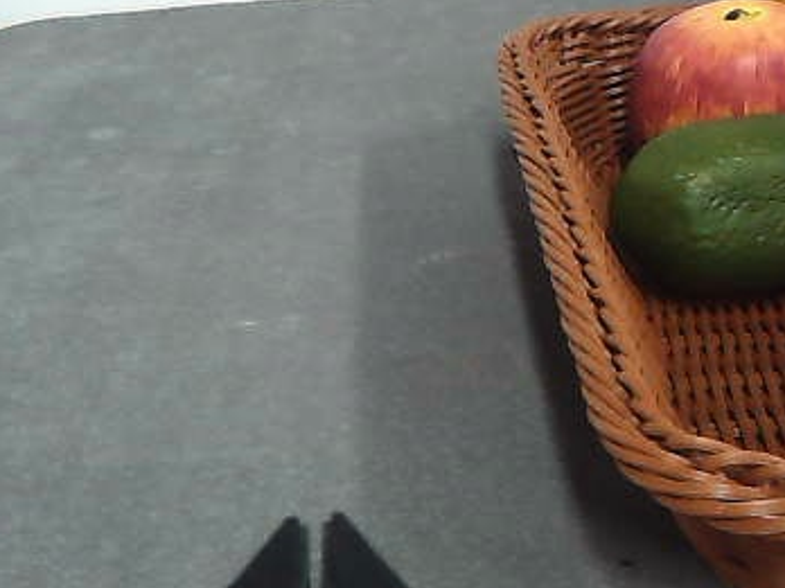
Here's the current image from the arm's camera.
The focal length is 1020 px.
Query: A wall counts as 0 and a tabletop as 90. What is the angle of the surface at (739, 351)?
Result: Approximately 89 degrees
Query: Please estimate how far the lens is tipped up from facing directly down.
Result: Approximately 57 degrees
